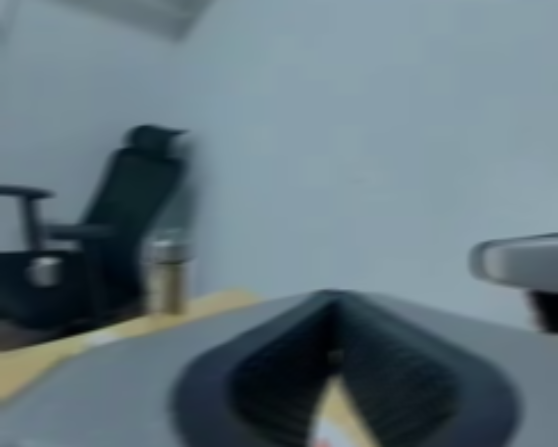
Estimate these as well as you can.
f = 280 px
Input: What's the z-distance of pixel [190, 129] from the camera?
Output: 143.3 cm
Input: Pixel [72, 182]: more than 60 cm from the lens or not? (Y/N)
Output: Y
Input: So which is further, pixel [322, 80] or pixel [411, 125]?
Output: pixel [322, 80]
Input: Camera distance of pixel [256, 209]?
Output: 115.7 cm
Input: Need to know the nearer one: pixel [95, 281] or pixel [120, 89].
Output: pixel [95, 281]
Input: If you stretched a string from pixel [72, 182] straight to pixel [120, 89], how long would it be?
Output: 54.1 cm
